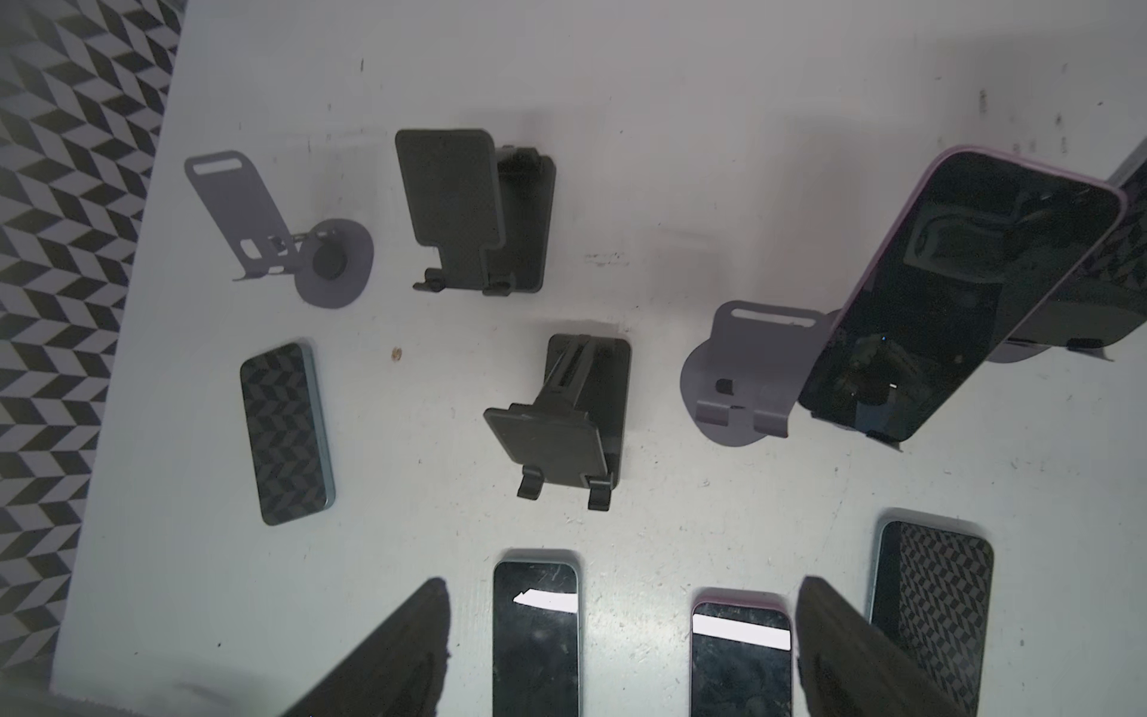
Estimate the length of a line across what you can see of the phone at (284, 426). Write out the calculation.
Actual size ≈ 14.9 cm
Endpoints: (272, 349), (300, 517)
Apparent size = √((300 − 272)² + (517 − 349)²) = 170 px
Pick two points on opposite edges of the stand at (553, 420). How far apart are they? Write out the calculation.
Actual size ≈ 11.1 cm
Endpoints: (547, 482), (563, 334)
Apparent size = √((563 − 547)² + (482 − 334)²) = 149 px
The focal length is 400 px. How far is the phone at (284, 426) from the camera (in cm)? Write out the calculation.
Distance = focal length × actual size ÷ apparent size = 400 × 14.9 ÷ 170 = 35.1 cm
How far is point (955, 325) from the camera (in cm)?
19.9
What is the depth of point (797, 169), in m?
0.324
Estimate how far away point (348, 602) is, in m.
0.347
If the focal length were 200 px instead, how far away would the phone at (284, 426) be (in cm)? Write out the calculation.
Distance = focal length × actual size ÷ apparent size = 200 × 14.9 ÷ 170 = 17.5 cm
